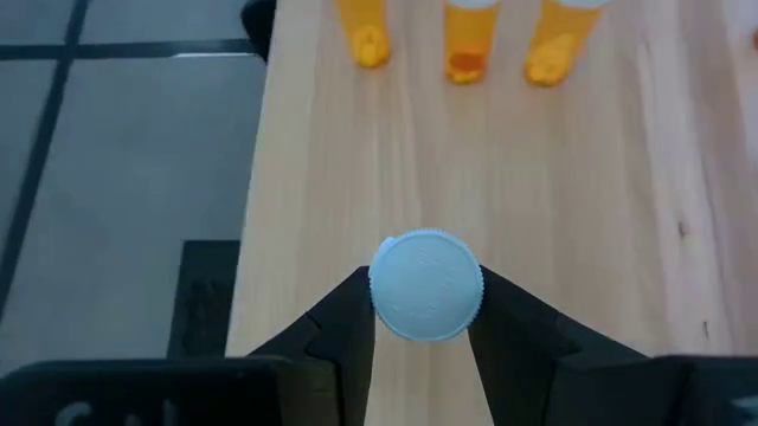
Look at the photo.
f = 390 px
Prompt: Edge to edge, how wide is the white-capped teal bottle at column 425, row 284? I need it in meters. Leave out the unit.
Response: 0.026

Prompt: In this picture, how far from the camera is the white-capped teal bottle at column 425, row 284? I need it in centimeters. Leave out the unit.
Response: 8.6

